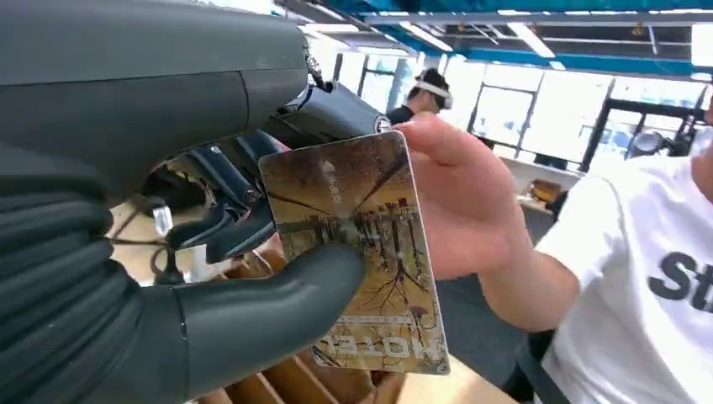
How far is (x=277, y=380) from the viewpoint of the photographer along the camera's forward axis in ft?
0.92

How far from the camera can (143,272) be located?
53.5cm

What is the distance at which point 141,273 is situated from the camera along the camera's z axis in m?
0.53
